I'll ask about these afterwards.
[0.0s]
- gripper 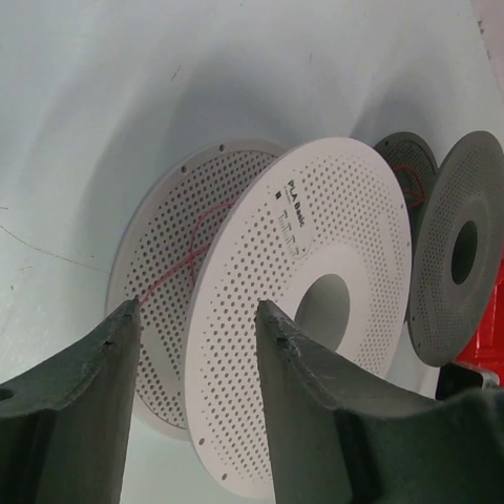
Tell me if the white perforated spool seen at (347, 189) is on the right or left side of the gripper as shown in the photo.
right
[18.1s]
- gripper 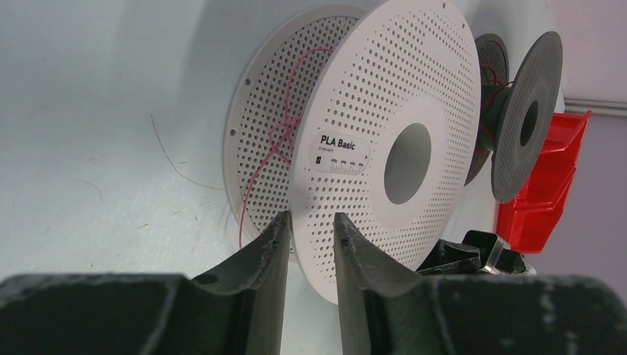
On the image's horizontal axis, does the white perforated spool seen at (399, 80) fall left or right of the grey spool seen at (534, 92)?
left
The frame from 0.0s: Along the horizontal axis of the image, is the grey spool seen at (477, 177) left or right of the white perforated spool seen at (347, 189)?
right
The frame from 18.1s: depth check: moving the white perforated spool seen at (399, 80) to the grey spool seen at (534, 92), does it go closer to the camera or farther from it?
farther
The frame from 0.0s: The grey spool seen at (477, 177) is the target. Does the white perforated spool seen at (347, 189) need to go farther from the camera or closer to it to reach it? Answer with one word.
farther
